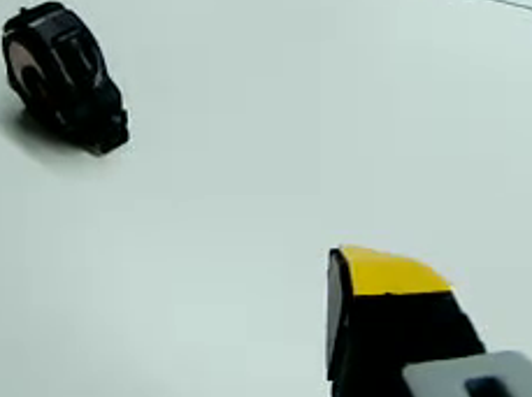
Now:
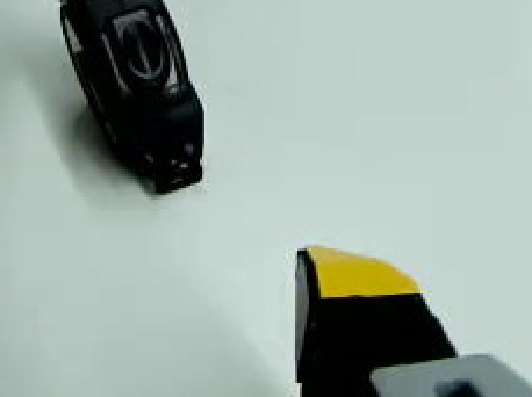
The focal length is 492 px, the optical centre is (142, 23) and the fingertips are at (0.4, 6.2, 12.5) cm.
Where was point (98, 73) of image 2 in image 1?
[49, 76]
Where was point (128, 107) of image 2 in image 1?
[73, 98]
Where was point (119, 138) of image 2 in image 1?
[67, 120]
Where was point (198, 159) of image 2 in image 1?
[124, 125]
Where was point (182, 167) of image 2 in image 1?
[116, 132]
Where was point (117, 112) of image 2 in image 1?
[64, 102]
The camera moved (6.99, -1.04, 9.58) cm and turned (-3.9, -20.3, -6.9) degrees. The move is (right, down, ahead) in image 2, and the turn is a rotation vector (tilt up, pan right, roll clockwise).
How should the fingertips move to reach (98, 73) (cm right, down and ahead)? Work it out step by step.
In image 1: (49, 76)
Lens distortion: small
Without the rotation = (49, 76) rotated by (3.9, 20.3, 6.9) degrees = (221, 41)
Parallax in x = 221 − 98 = 123 px
Pixels from centre = 221 − 142 = 79 px
Depth = (focal length × move right − pixels from centre × move ahead) ÷ parallax = (492 × 6.99 − 79 × 9.58) ÷ 123 = (3439.08 − 756.82) ÷ 123 = 2682.26 ÷ 123 = 21.8 cm
Right of the camera = (x − centre x) × depth ÷ focal length = (98 − 142) × 21.8 ÷ 492 = -1.9 cm
Down from the camera = (y − centre y) × depth ÷ focal length = (73 − 23) × 21.8 ÷ 492 = 2.2 cm
From the fingertips = (right, down, depth) − fingertips = (-1.9, 2.2, 21.8) − (0.4, 6.2, 12.5) = (-2.3, -4.0, 9.3) cm
Between the fingers? no
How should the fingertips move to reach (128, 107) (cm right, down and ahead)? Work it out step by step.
In image 1: (73, 98)
Lens distortion: small
Without the rotation = (73, 98) rotated by (3.9, 20.3, 6.9) degrees = (242, 66)
Parallax in x = 242 − 128 = 114 px
Pixels from centre = 242 − 142 = 100 px
Depth = (focal length × move right − pixels from centre × move ahead) ÷ parallax = (492 × 6.99 − 100 × 9.58) ÷ 114 = (3439.08 − 958) ÷ 114 = 2481.08 ÷ 114 = 21.8 cm
Right of the camera = (x − centre x) × depth ÷ focal length = (128 − 142) × 21.8 ÷ 492 = -0.6 cm
Down from the camera = (y − centre y) × depth ÷ focal length = (107 − 23) × 21.8 ÷ 492 = 3.7 cm
From the fingertips = (right, down, depth) − fingertips = (-0.6, 3.7, 21.8) − (0.4, 6.2, 12.5) = (-1.0, -2.5, 9.3) cm
Between the fingers? no
